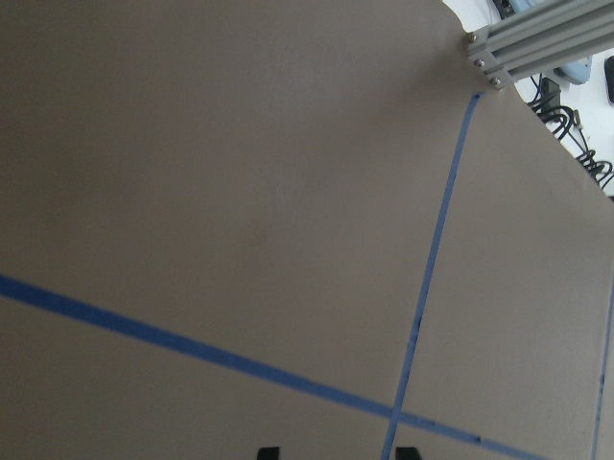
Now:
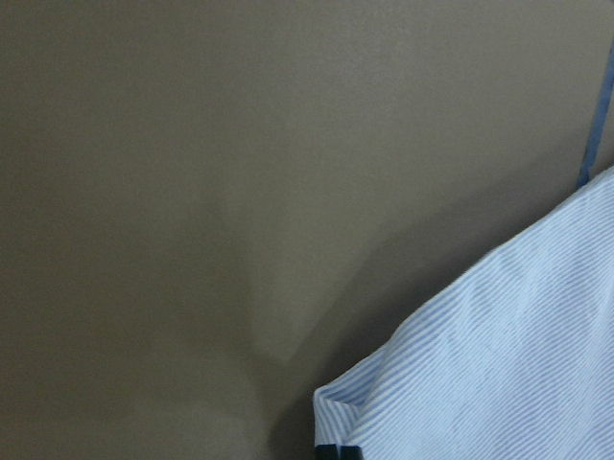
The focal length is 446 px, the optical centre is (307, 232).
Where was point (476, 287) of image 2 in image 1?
out of view
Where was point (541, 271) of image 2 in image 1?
out of view
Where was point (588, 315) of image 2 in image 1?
out of view
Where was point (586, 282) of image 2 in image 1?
out of view
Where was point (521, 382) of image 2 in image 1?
out of view
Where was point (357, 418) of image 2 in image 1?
out of view
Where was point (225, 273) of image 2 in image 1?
out of view
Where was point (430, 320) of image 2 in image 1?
out of view
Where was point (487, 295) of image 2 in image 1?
out of view
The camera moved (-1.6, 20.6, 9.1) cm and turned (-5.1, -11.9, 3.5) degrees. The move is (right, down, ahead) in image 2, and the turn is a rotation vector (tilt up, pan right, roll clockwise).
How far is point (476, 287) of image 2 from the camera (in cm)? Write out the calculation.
Same point in image 1: out of view, so can't triangulate
Depth by eye ≈ 19.8 cm
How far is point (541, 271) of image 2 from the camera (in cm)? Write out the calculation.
Same point in image 1: out of view, so can't triangulate
Depth by eye ≈ 21.9 cm
